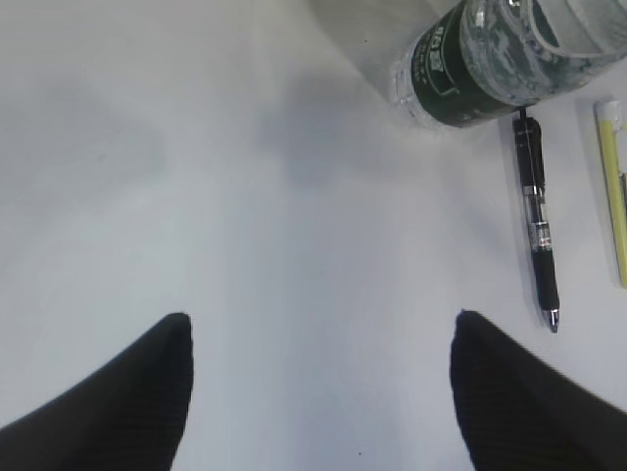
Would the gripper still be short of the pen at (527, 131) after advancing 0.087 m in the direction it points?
Yep
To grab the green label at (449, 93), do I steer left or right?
right
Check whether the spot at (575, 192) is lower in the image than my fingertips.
Nope
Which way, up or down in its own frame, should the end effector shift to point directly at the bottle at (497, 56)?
up
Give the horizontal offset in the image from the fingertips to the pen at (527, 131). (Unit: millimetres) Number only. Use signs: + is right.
130
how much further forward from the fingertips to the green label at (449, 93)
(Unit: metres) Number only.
0.133
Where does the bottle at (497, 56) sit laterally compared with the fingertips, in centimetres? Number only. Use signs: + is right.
6.8
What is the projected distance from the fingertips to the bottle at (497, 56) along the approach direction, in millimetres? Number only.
96
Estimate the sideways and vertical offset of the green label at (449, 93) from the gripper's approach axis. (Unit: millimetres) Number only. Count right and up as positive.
(61, 46)
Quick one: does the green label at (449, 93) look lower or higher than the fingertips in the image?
Higher
